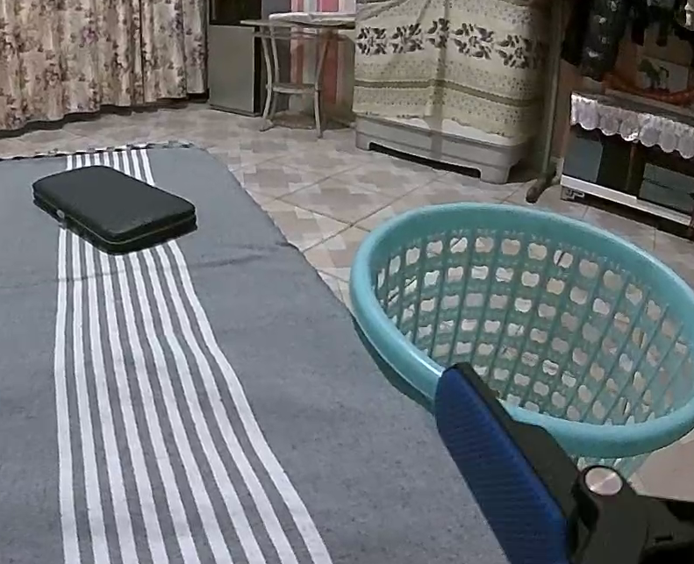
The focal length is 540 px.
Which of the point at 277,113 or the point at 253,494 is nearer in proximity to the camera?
the point at 253,494

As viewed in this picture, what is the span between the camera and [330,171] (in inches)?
80.08

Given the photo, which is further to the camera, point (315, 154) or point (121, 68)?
point (121, 68)

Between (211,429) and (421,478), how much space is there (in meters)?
0.089

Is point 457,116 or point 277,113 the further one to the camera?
point 277,113

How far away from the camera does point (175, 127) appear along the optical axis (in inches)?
97.31

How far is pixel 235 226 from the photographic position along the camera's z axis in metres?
0.403

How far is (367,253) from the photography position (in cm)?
33.1

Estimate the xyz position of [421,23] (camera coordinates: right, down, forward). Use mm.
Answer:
(334, -986, 1940)

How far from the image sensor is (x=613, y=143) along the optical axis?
1.828 meters

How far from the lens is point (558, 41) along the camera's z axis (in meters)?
1.911

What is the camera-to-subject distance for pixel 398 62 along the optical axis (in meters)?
2.065

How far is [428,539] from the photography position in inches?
6.98

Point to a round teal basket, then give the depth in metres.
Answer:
(544,327), 0.437 metres

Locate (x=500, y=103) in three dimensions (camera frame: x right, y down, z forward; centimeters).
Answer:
(61.1, -64.8, 193.1)

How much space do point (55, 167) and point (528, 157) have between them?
2046 millimetres

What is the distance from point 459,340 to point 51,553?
1.191 ft

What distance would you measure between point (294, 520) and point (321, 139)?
7.756 feet
